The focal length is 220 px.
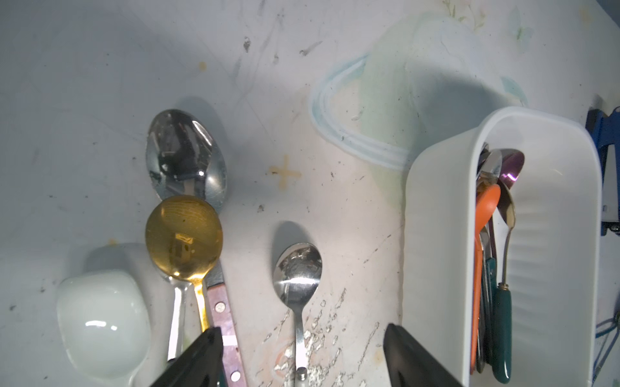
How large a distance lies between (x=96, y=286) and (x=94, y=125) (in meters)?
0.08

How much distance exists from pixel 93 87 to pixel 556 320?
0.40 meters

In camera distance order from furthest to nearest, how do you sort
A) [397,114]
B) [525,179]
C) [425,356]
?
[525,179] → [397,114] → [425,356]

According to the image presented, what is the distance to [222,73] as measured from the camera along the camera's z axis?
145 millimetres

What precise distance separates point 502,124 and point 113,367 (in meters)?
0.29

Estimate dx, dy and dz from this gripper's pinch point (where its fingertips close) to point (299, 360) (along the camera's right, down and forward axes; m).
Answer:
(-0.004, 0.061, 0.071)

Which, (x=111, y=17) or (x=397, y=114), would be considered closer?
(x=111, y=17)

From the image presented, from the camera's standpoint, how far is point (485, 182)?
0.19 metres

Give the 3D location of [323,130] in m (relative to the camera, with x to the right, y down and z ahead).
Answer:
(0.015, -0.054, 0.169)

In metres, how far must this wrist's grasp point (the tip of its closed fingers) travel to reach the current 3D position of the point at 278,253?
0.07

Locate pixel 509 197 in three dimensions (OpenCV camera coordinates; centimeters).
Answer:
(19.0, -0.7, 20.0)

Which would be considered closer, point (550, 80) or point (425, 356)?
point (425, 356)

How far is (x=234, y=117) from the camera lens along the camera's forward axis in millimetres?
148

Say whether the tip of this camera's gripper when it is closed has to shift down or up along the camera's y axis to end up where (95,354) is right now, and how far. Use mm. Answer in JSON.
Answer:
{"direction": "down", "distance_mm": 25}

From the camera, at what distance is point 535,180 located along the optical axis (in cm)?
21.4

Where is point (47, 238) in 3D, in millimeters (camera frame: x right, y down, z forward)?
(-139, 17, 117)

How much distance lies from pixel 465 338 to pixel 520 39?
31.2cm

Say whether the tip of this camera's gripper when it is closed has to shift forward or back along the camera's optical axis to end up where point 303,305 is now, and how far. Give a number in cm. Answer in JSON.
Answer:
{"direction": "forward", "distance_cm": 6.4}

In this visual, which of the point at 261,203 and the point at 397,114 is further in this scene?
the point at 397,114

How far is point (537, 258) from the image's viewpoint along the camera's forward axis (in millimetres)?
215

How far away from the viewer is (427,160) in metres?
0.17

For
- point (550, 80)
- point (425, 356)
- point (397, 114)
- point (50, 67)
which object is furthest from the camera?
point (550, 80)

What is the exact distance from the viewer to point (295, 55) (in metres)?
0.16

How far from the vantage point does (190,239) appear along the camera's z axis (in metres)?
0.13

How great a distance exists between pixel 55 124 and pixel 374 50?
21.9 centimetres

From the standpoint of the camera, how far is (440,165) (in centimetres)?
15.4
